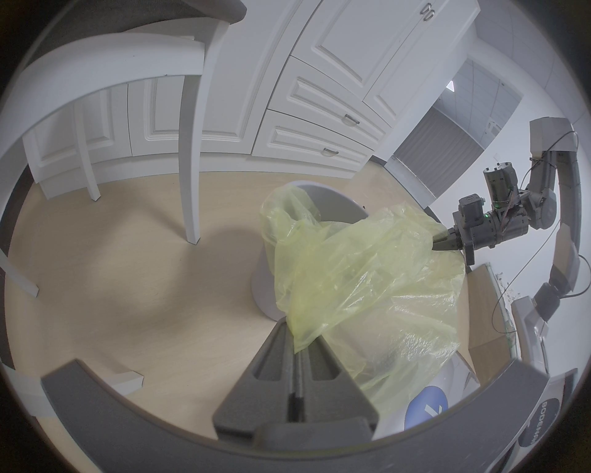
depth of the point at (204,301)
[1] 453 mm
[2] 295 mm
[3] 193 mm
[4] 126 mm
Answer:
2
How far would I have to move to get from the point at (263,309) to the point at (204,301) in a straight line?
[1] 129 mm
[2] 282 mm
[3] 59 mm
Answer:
1
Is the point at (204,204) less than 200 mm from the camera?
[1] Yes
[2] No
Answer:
2
